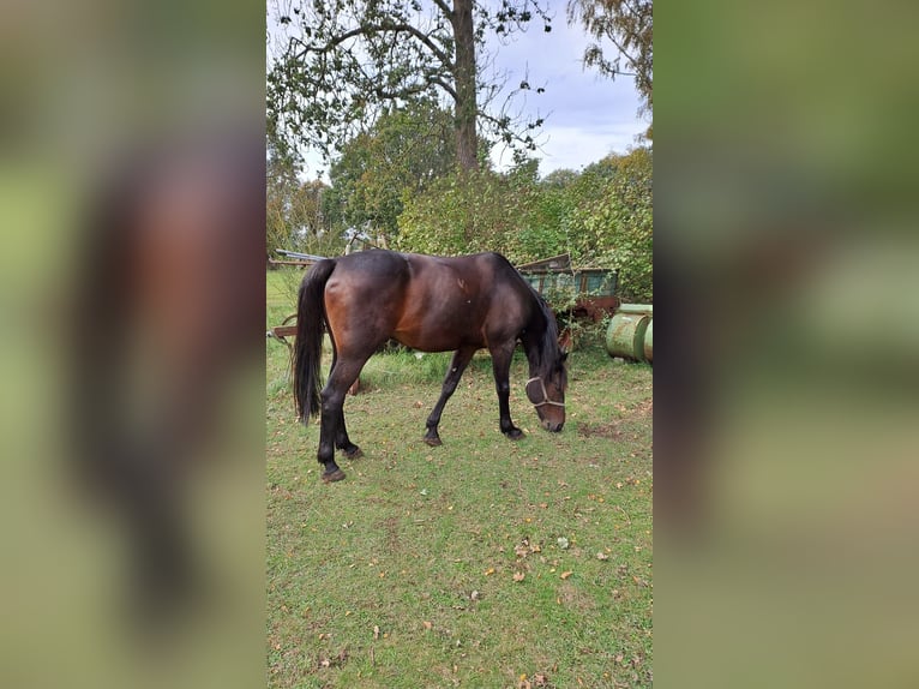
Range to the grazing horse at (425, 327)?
approx. 404.0cm

